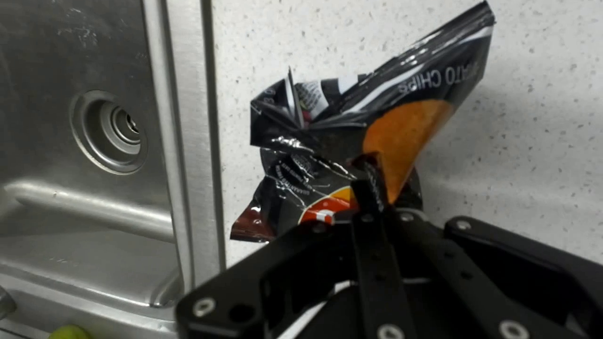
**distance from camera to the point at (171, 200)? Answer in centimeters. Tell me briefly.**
Relative to the camera, the point at (171, 200) sits at a depth of 29.0 centimeters.

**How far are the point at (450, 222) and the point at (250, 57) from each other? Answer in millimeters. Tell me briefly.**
Between the point at (450, 222) and the point at (250, 57), the distance is 157 millimeters.

